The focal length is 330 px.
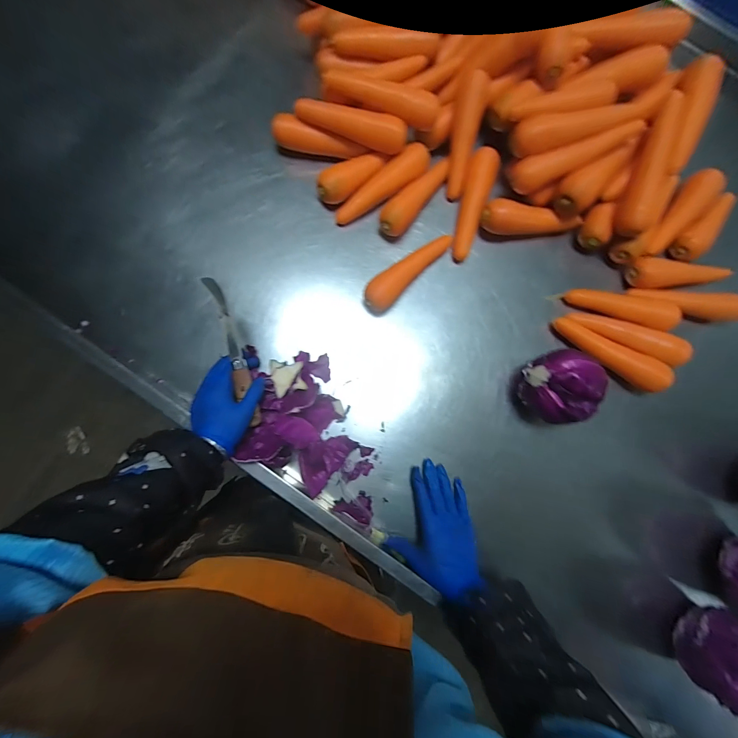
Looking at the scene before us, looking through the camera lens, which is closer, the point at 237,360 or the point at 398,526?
the point at 237,360

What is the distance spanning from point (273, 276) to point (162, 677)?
0.489 meters

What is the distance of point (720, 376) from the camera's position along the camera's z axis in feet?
1.848

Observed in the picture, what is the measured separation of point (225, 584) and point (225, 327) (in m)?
0.317

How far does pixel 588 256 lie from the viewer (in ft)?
1.942

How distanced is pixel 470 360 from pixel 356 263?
252 mm

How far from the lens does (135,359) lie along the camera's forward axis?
521 millimetres

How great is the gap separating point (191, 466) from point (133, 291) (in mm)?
346

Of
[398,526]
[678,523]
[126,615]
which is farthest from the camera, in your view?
[678,523]

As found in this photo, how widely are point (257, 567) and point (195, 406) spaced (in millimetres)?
281

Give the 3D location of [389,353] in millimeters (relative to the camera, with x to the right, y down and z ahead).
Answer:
(34, -25, 541)

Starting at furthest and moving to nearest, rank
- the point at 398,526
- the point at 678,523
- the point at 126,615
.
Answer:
the point at 678,523 > the point at 398,526 > the point at 126,615

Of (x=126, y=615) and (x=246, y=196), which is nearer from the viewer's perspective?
(x=126, y=615)

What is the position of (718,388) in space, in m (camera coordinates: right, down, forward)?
(0.593, 0.034, 0.556)

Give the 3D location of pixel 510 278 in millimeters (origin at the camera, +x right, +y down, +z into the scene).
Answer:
(248, -159, 573)

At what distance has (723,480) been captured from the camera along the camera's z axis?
0.540 meters

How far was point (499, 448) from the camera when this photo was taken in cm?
53.0

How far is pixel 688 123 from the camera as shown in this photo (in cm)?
49.8

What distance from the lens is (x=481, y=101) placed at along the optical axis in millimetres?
514

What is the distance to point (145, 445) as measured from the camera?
386 millimetres

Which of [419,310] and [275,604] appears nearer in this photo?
[275,604]

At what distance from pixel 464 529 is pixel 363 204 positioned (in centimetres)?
54.0

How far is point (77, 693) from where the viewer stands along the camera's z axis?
0.153 m
